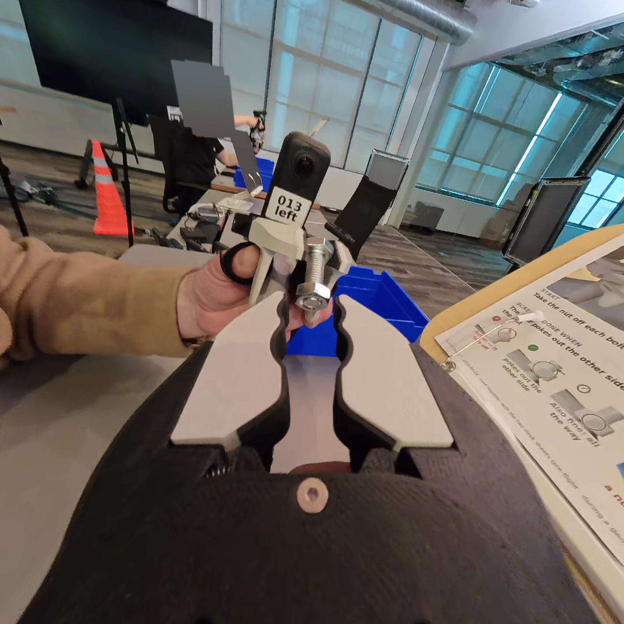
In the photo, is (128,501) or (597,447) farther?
(597,447)

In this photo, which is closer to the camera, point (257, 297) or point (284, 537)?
point (284, 537)

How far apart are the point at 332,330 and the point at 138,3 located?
4.116m

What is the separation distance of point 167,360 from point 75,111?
17.660 ft

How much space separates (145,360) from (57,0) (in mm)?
4260

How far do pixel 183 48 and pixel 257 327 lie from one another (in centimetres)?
413.2

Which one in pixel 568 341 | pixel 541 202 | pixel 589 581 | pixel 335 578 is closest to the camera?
pixel 335 578

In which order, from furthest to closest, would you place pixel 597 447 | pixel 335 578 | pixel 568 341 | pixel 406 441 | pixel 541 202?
1. pixel 541 202
2. pixel 568 341
3. pixel 597 447
4. pixel 406 441
5. pixel 335 578

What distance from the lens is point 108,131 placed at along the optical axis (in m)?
3.881

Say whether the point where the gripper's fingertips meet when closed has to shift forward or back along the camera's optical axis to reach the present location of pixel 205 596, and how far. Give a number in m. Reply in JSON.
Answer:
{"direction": "back", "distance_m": 0.106}

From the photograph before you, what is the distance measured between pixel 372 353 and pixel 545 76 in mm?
6585

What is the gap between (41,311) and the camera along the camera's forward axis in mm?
243

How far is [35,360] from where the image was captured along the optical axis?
319mm

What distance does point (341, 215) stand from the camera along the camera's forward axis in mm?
1555

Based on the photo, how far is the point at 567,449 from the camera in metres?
0.168

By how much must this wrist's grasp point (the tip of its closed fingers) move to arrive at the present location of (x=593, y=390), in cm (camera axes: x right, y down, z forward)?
(19.4, 6.2, 3.6)

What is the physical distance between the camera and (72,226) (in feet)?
7.728

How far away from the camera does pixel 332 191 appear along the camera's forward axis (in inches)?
194.65

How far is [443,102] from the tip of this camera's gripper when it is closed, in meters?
5.832

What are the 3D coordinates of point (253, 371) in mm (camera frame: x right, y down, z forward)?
(-18, 19, 82)

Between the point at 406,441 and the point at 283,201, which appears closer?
the point at 406,441

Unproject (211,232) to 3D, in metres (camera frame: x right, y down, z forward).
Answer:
(-0.420, -0.333, 1.098)

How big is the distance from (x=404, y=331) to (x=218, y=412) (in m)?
0.421

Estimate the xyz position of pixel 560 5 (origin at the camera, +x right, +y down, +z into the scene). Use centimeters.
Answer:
(238.3, -294.4, 251.4)

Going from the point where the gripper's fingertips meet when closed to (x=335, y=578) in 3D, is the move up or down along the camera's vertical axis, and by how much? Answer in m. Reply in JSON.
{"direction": "down", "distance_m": 0.049}

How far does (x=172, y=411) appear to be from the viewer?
7.0cm

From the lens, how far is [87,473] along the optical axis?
255mm
